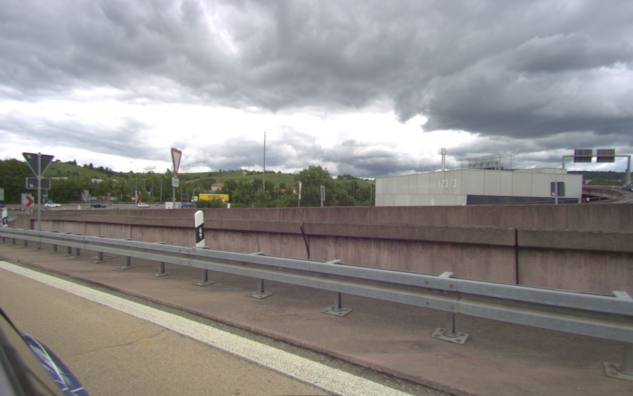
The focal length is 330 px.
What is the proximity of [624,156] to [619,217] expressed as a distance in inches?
3147

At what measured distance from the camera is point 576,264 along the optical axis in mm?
3398

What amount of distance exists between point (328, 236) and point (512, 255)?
2.51 meters

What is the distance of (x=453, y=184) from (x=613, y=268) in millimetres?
53911

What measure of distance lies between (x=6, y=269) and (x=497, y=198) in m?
57.6

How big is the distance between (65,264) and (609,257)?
32.5 ft

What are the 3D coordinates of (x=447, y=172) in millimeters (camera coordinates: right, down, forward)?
(22713, -3927, 55105)

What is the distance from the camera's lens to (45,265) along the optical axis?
301 inches

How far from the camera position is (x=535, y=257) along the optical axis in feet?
11.9

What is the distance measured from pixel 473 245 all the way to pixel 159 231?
23.1 ft

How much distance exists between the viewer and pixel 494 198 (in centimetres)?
5219

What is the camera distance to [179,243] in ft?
24.9

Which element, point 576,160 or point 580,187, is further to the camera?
point 576,160

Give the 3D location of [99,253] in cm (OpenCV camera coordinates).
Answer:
(-516, 135, 800)

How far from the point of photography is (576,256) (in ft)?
11.2

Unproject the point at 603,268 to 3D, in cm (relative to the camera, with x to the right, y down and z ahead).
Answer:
(291, 70, 328)

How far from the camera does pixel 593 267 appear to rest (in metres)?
3.31

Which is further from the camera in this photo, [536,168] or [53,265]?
[536,168]

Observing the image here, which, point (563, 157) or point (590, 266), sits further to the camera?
point (563, 157)

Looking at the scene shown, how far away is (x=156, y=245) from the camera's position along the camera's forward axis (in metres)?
8.21

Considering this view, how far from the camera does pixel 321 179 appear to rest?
3046 inches

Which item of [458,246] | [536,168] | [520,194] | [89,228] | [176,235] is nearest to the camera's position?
[458,246]

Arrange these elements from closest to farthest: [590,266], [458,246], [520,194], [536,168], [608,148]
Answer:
[590,266]
[458,246]
[520,194]
[536,168]
[608,148]
